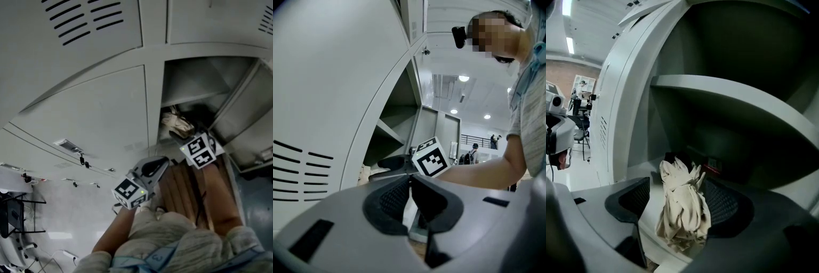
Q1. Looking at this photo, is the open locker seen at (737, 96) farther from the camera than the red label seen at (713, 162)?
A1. nope

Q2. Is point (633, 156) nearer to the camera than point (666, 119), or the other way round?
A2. Point (633, 156).

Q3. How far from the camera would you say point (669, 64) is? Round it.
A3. It's roughly 14 centimetres from the lens.

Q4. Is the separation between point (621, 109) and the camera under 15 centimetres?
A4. yep

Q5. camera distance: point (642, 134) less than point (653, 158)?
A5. yep

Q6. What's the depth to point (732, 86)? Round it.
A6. Depth: 8 centimetres.

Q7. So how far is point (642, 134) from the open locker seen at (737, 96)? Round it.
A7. Best guess: 18 centimetres.

